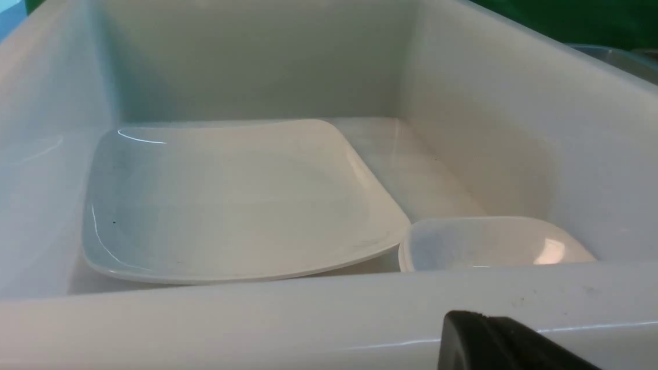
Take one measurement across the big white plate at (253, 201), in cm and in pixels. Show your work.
Actual span ≈ 24.5 cm
Edge pixels: (86, 208), (389, 196)
Apparent span = √((389 - 86)² + (208 - 196)²) = 303 px
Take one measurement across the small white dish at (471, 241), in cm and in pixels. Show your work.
Actual span ≈ 11.6 cm
Edge pixels: (399, 246), (572, 237)
Apparent span = √((572 - 399)² + (246 - 237)²) = 173 px
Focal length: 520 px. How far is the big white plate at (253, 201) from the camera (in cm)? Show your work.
Depth = focal length · actual span / apparent span = 520 · 24.5 / 303 = 42.0 cm
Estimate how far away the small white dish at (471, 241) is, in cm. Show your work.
Depth = focal length · actual span / apparent span = 520 · 11.6 / 173 = 34.9 cm
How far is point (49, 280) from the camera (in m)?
0.333
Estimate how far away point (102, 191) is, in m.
0.440
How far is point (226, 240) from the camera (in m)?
0.393
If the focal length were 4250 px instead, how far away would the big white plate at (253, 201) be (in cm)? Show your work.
Depth = focal length · actual span / apparent span = 4250 · 24.5 / 303 = 343.6 cm
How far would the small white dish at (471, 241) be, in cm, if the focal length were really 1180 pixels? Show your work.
Depth = focal length · actual span / apparent span = 1180 · 11.6 / 173 = 79.1 cm
